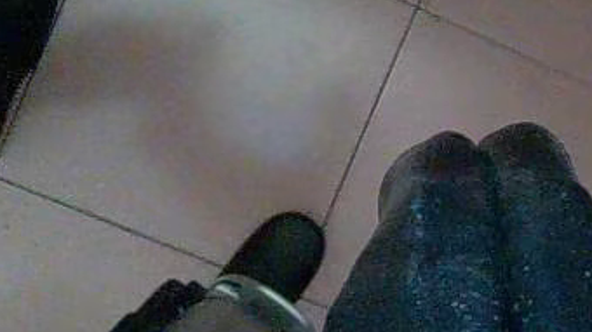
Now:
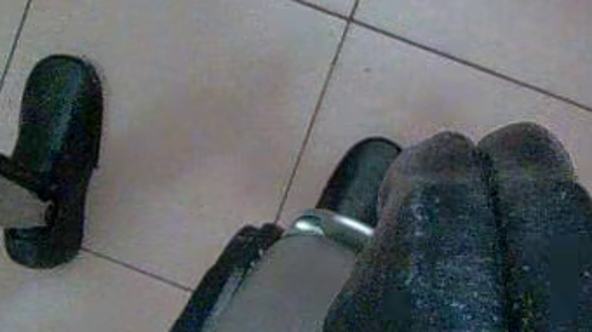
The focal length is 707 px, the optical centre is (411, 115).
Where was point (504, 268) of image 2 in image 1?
on the gripper
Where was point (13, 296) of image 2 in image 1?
out of view
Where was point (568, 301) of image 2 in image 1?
on the gripper
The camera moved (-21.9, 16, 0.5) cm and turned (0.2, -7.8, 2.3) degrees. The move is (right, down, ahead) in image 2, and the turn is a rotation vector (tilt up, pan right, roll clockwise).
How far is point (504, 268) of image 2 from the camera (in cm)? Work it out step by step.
Same point in image 1: it moves with the camera, so can't triangulate
Estimated depth ~ 6.7 cm
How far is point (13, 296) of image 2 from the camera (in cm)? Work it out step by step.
Same point in image 1: out of view, so can't triangulate
Estimated depth ~ 68.5 cm
